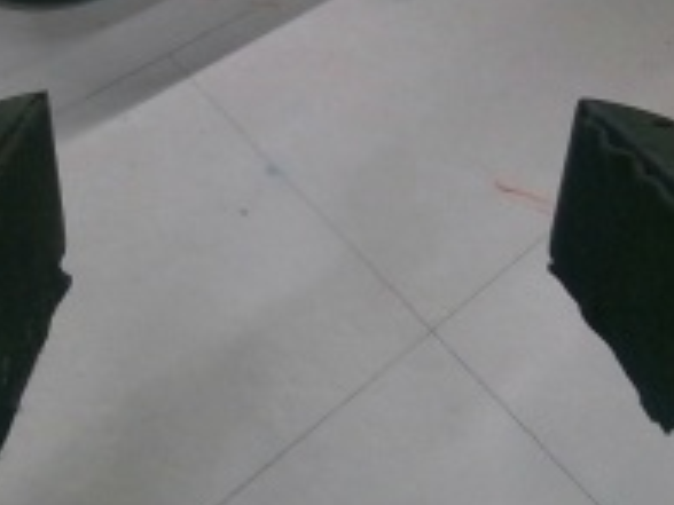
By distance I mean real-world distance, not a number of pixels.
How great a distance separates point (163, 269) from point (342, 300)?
3.8cm

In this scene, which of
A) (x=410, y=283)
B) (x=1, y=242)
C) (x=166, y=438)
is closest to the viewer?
(x=1, y=242)

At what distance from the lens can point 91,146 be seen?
16.5cm

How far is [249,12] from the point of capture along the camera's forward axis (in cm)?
19.2

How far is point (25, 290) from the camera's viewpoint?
90 mm

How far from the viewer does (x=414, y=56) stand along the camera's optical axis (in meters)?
0.192

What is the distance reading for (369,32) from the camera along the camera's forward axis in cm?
19.4

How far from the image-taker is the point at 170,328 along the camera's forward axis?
0.482 ft

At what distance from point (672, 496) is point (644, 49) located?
117mm

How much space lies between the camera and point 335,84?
184mm

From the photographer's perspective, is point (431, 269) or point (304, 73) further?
point (304, 73)

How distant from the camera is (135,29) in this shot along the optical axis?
0.184 metres

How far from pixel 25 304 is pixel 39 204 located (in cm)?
1.4

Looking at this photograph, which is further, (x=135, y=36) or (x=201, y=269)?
(x=135, y=36)

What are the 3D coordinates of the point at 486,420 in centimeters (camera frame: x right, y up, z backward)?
(2.8, -3.2, -14.8)

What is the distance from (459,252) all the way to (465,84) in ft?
0.161

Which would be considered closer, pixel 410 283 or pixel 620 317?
pixel 620 317

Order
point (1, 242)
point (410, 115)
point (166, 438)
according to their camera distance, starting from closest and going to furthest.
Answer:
point (1, 242) → point (166, 438) → point (410, 115)

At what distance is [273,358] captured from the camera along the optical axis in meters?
0.147

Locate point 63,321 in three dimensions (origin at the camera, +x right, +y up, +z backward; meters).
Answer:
(-0.054, -0.014, -0.144)

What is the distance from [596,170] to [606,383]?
0.068 metres

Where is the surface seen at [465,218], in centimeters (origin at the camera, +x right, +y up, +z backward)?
(2.8, 0.8, -17.0)

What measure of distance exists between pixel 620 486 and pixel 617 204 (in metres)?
0.071
